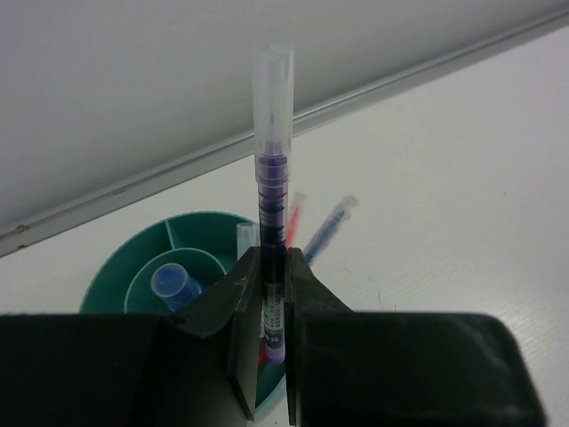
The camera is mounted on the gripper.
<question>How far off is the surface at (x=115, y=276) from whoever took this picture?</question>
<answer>That's 9.6in.</answer>
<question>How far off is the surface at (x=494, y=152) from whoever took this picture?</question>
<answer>That's 15.2in.</answer>
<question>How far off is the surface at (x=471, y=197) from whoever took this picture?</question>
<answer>That's 14.1in.</answer>
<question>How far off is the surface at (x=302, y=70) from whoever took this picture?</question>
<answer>That's 17.6in.</answer>
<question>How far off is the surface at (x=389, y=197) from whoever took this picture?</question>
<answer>That's 14.4in.</answer>
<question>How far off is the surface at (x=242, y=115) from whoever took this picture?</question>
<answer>That's 17.9in.</answer>
